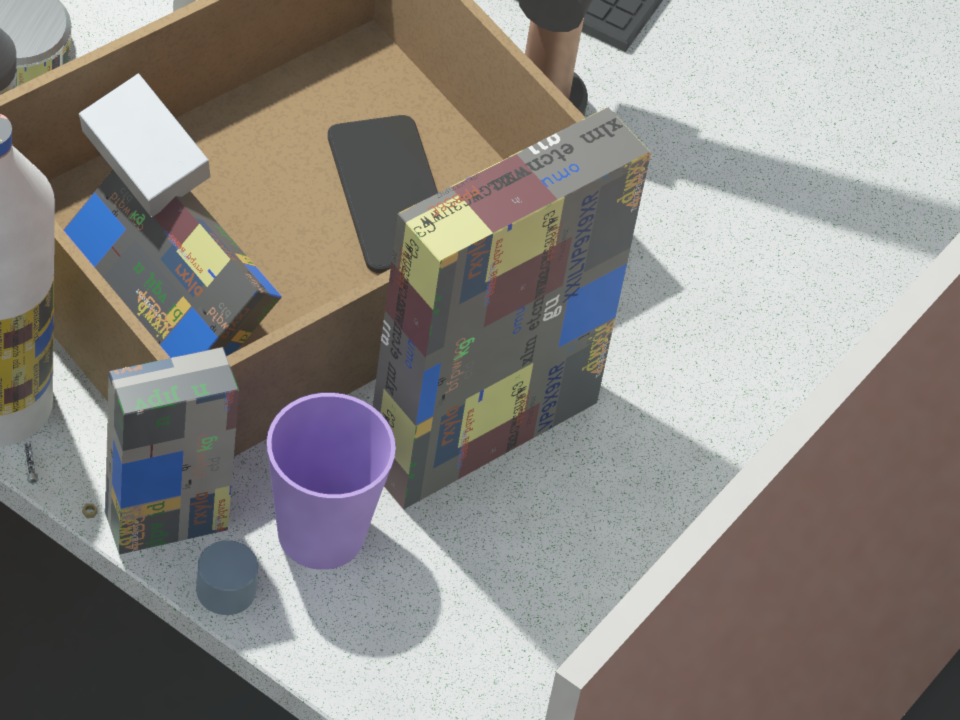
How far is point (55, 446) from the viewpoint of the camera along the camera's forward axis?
8.669 feet

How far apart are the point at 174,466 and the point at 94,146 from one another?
0.372 m

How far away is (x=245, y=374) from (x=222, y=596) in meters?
0.160

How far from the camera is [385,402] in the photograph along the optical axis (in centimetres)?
258.0

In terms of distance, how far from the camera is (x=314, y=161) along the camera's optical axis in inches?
111.20

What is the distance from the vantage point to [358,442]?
2581 millimetres

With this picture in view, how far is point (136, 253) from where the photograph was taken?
2685 millimetres

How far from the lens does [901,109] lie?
9.589 ft

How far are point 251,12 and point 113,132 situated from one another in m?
0.192

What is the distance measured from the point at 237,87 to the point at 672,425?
1.499ft

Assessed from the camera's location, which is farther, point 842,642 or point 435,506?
point 842,642

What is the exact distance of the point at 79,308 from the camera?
2.631 meters

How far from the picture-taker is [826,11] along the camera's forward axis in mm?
2979

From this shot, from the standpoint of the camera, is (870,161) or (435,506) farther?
(870,161)

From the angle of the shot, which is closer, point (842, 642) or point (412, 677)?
point (412, 677)

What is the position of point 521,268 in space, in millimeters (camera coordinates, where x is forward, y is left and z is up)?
(2481, -29, 63)

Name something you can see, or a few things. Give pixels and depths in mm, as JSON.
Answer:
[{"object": "cup", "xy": [331, 464], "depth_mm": 2608}, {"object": "block", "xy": [144, 145], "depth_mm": 2663}]

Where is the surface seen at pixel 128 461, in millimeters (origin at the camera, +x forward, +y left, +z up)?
(2499, 245, -71)
